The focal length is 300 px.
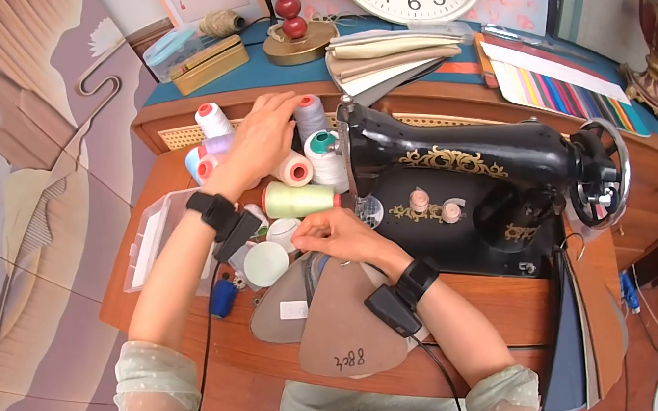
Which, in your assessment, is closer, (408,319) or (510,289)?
(408,319)

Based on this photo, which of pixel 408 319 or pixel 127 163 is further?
pixel 127 163

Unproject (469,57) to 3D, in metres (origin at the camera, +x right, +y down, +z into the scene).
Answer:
(0.261, -0.276, 0.463)

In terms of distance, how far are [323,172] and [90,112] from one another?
876mm

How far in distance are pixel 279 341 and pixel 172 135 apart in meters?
0.521

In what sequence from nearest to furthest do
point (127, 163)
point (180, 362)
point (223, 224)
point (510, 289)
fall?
point (180, 362) < point (223, 224) < point (510, 289) < point (127, 163)

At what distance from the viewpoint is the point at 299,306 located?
1.281 ft

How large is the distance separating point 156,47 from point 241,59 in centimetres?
24.7

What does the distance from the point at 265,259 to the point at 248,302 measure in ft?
0.222

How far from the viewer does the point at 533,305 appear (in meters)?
0.333

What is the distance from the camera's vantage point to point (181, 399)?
19.7 centimetres

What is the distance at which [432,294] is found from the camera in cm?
31.7

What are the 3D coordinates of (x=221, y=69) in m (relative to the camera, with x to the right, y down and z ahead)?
(-0.210, -0.285, 0.545)

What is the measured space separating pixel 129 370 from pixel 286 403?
0.442 meters

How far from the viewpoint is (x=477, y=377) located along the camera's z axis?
262mm

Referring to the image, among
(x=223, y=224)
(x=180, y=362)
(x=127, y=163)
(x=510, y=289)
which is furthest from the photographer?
(x=127, y=163)

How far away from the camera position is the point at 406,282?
0.334 m

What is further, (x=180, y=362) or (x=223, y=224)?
(x=223, y=224)

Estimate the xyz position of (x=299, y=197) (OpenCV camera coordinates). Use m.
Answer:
(-0.042, -0.011, 0.425)

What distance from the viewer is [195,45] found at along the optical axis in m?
0.639

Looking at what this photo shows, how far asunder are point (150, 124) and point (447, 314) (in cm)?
68.5

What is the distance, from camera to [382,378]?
31.7cm

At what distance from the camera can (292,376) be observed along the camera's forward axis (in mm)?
344
